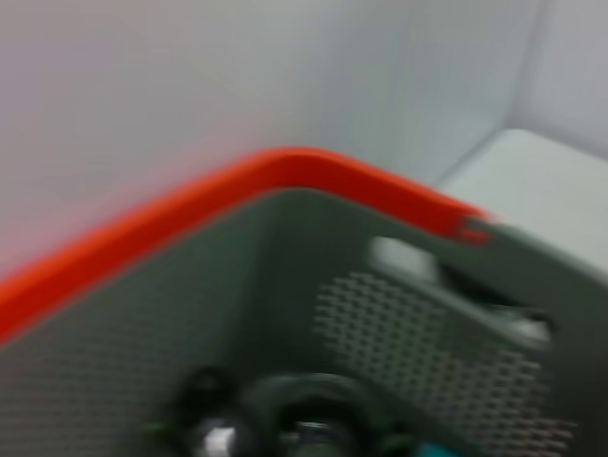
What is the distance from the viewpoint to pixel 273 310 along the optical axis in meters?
0.454

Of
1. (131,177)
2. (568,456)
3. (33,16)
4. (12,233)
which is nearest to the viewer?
(33,16)

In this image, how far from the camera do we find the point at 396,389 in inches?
17.71

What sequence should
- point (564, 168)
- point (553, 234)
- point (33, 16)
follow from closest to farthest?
point (33, 16) < point (553, 234) < point (564, 168)

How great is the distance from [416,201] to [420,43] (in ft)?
0.686

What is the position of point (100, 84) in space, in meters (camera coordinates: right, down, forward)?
(-0.089, -0.063, 0.290)

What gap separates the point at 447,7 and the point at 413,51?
0.174 ft

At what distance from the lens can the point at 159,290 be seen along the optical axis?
1.179ft

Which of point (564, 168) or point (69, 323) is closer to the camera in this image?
point (69, 323)

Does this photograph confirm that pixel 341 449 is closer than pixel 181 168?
No

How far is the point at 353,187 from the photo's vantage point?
39.2cm

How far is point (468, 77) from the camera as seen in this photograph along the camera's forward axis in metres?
0.658

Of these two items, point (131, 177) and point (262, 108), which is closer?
point (131, 177)

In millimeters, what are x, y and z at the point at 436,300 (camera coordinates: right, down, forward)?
(81, 44, 398)

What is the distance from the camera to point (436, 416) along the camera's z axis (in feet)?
1.438

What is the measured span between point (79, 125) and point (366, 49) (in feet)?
0.783

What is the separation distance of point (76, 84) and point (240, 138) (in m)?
0.122

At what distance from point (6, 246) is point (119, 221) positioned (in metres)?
0.055

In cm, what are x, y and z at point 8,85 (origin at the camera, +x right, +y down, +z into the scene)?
(-11.4, -5.5, 25.7)

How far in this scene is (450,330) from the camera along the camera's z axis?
40.1 cm

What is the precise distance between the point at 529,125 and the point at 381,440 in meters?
0.573

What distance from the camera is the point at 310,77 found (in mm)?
421

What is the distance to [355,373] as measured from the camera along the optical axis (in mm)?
464
